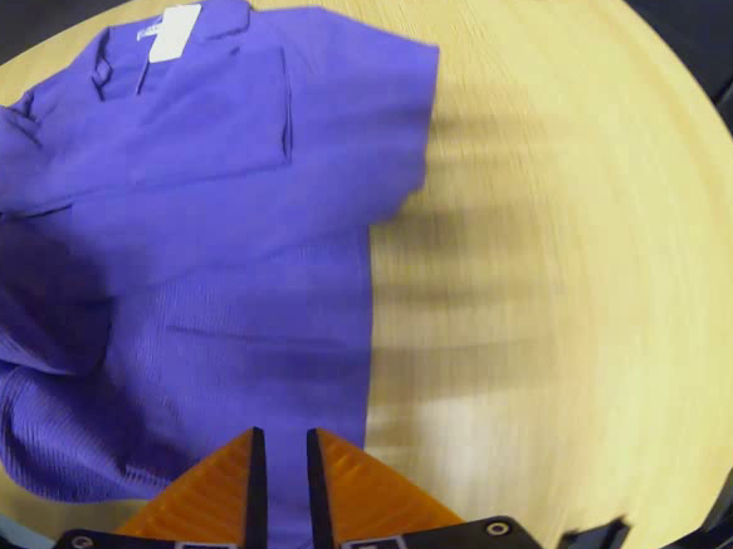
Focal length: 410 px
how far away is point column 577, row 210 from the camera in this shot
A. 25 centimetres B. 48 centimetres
A

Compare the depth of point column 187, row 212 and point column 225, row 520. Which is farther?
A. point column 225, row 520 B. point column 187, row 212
B

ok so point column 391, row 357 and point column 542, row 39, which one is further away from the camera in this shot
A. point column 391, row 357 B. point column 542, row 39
B

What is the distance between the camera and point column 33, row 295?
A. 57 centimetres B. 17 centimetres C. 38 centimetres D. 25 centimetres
D

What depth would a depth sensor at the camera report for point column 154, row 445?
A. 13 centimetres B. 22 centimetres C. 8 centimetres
B

